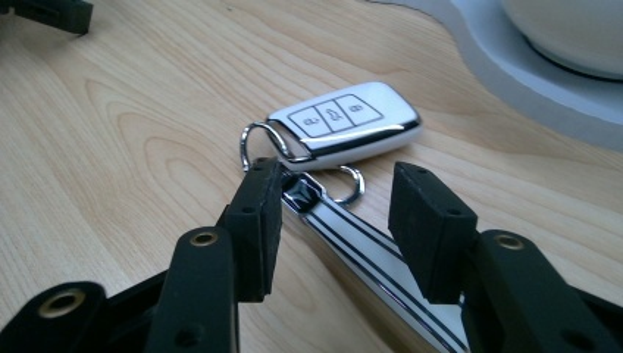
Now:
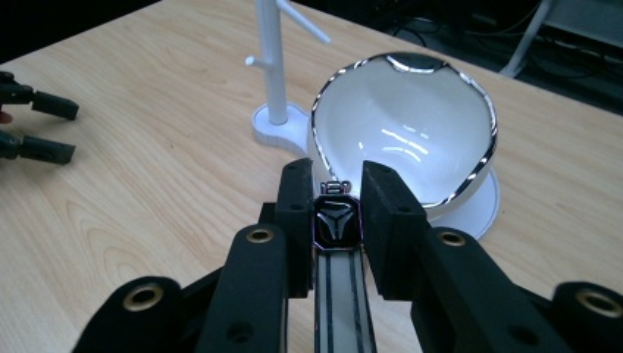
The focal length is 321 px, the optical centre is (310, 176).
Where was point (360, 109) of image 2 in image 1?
out of view
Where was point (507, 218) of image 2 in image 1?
out of view
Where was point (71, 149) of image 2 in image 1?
[87, 6]
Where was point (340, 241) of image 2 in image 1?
moved
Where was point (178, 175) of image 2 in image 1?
[244, 43]
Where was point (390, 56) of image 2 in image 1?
out of view
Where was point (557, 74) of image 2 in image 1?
out of view
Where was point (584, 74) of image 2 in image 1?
out of view
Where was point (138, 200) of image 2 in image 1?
[189, 75]
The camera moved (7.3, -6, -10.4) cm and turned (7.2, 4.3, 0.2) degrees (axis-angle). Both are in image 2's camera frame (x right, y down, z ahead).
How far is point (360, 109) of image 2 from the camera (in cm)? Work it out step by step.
Same point in image 1: out of view, so can't triangulate
Depth by eye ≈ 28.7 cm
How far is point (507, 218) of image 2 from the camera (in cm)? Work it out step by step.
Same point in image 1: out of view, so can't triangulate
Depth by eye ≈ 28.1 cm
